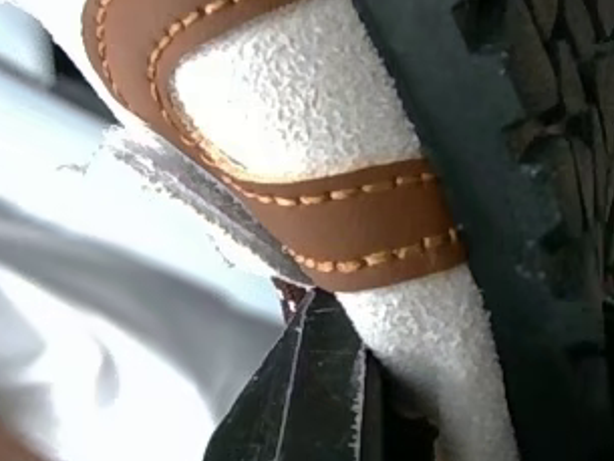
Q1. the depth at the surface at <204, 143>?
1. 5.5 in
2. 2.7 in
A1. 2.

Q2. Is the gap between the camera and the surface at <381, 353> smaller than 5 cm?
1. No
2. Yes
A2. 1.

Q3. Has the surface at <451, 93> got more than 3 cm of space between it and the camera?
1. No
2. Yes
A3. 2.

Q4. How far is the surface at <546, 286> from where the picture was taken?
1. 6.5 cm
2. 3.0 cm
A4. 1.

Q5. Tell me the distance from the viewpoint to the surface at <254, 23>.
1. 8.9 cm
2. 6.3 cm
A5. 2.

